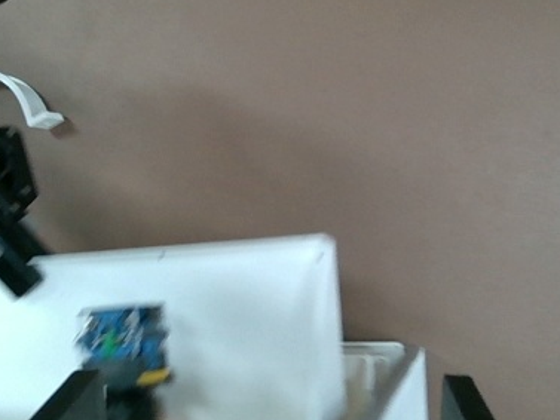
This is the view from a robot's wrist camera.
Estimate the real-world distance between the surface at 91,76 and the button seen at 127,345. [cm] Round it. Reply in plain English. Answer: The distance separating the surface at 91,76 and the button seen at 127,345 is roughly 34 cm.
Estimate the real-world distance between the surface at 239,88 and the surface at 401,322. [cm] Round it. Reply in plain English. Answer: The distance separating the surface at 239,88 and the surface at 401,322 is roughly 26 cm.
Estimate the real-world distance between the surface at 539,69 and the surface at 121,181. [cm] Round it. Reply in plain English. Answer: The distance separating the surface at 539,69 and the surface at 121,181 is roughly 40 cm.
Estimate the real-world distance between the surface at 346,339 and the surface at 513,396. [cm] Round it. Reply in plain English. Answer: The distance separating the surface at 346,339 and the surface at 513,396 is roughly 14 cm.
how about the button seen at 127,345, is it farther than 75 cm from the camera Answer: No.
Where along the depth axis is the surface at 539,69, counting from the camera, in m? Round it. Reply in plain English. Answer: Looking through the camera, the surface at 539,69 is about 0.46 m away.
